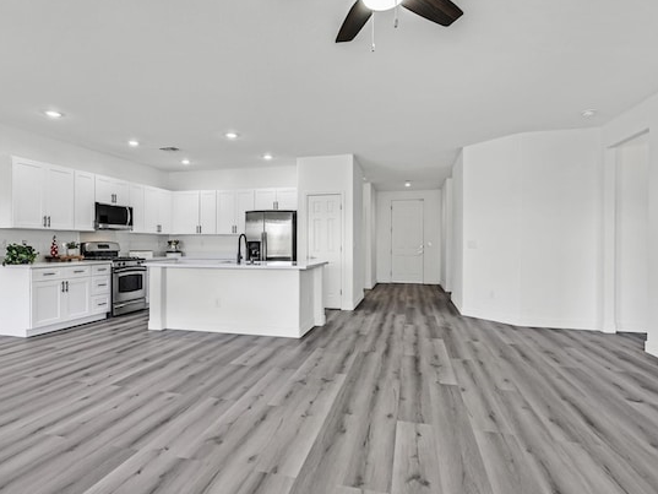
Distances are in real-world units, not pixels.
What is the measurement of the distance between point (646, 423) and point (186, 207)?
7212 mm

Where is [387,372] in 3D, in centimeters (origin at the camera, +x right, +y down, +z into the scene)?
(52, 112, 329)

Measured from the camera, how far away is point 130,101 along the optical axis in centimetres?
376

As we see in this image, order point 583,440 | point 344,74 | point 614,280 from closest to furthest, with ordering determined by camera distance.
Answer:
1. point 583,440
2. point 344,74
3. point 614,280

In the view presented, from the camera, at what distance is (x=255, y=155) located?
6274 millimetres

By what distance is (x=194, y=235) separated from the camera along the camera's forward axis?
7.65 m

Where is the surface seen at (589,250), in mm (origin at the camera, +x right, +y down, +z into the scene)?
(3438, 48, 5039)

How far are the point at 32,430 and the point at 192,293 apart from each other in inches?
105

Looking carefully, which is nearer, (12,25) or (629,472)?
(629,472)

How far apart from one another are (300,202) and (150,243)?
129 inches

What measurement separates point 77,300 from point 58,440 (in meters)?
3.49

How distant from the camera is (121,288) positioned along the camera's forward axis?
5.58 meters

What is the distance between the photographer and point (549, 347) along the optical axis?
4.19 meters

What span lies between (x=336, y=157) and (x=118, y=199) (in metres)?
3.80

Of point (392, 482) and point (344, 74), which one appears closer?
point (392, 482)

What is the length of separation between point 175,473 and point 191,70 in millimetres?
3039

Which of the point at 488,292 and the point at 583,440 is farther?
the point at 488,292

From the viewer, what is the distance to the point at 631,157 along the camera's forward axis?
489 cm

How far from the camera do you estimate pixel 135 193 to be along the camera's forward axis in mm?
6336

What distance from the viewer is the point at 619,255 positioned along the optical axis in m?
4.88

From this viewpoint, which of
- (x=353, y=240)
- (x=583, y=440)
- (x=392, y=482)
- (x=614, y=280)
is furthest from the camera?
(x=353, y=240)

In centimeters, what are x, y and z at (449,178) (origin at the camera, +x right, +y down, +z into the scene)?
(278, -161, 869)

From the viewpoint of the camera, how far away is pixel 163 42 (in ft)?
8.72
